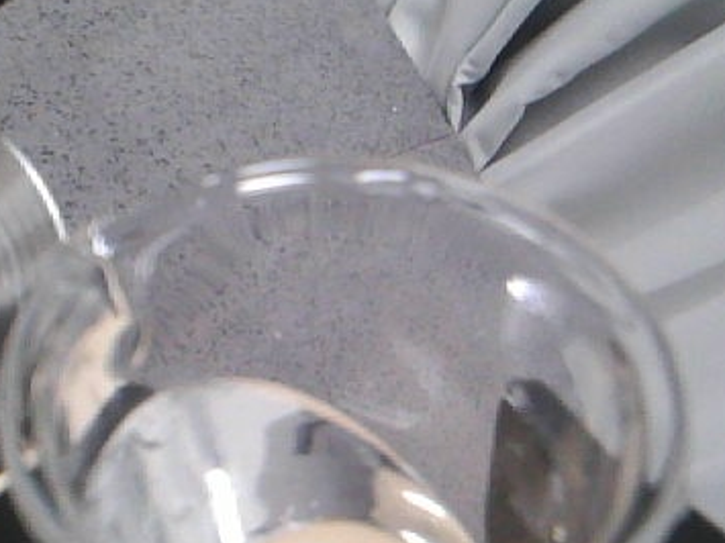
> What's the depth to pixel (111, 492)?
Roughly 92 mm
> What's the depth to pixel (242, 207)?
Roughly 88 mm
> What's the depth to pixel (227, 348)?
Roughly 93 mm
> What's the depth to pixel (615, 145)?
Roughly 540 mm
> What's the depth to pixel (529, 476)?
Roughly 103 mm
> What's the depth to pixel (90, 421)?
Roughly 87 mm
